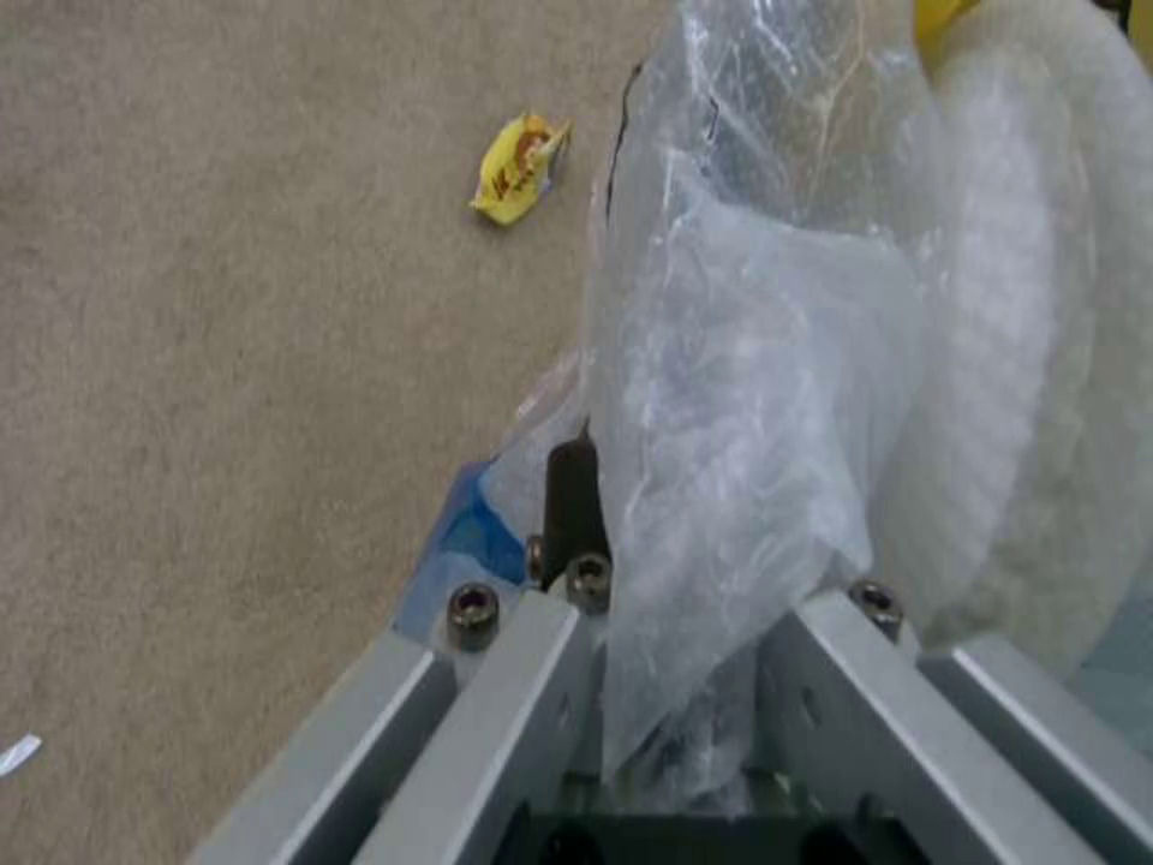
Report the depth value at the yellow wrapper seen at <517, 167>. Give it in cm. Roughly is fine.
48
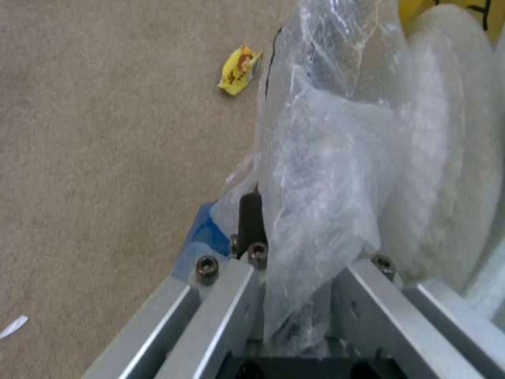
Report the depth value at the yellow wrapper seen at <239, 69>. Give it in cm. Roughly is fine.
47
